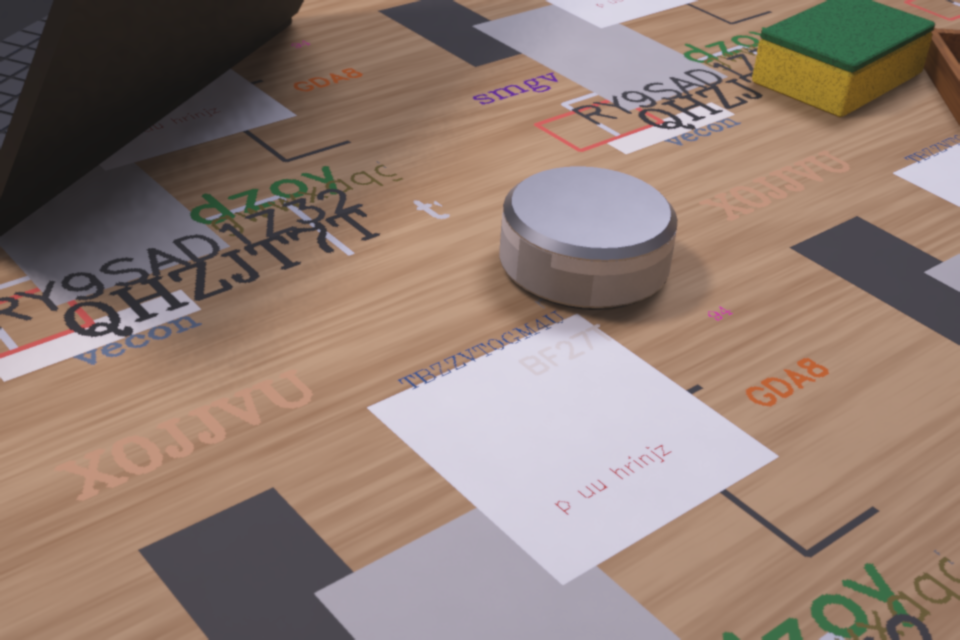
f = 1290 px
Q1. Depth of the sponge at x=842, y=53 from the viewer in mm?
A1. ~788 mm

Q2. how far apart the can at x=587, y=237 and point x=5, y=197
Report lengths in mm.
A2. ~274 mm

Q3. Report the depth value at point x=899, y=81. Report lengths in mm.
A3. ~835 mm

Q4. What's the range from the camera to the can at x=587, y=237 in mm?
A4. ~599 mm

